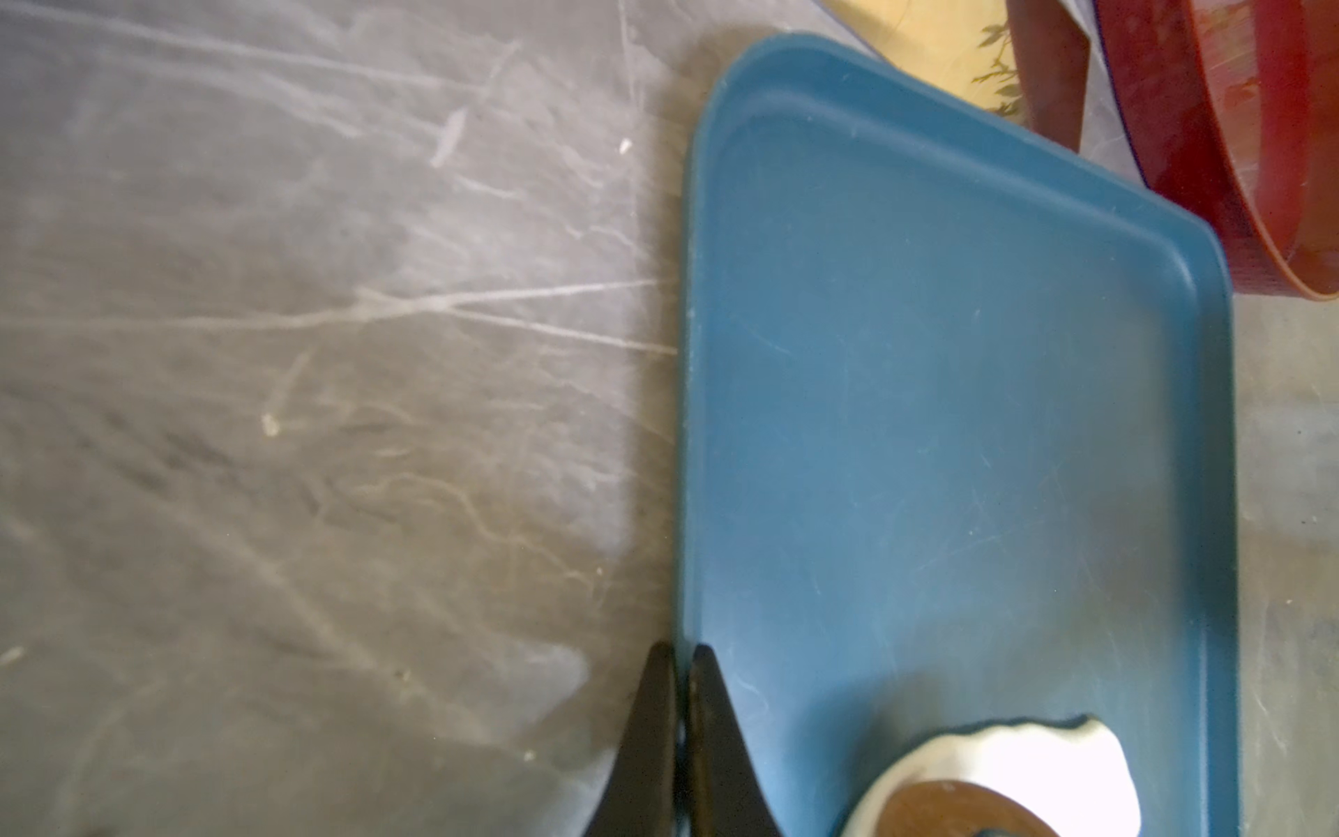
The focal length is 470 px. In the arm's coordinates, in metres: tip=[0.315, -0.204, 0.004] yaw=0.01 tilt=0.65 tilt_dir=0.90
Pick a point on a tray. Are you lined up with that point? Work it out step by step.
Tray: pixel (941, 363)
Spot straight below the gripper: (669, 663)
Offset right in the image ≈ 0.087 m
Offset up in the image ≈ 0.062 m
Image right, in the arm's axes = (cos(yaw), sin(yaw)) = (cos(0.01), sin(0.01)) = (1.000, 0.010)
Image up, in the arm's axes = (-sin(yaw), cos(yaw)) = (-0.010, 1.000)
Move = offset right × image right + offset up × image up = 0.087 × (1.000, 0.010) + 0.062 × (-0.010, 1.000) = (0.086, 0.063) m
Target = tip + move = (0.315, -0.204) + (0.086, 0.063) = (0.401, -0.141) m
Distance to move = √(0.086² + 0.063²) = 0.107 m
Lined up (within 0.02 m)? 0.107 ≥ 0.02, so no
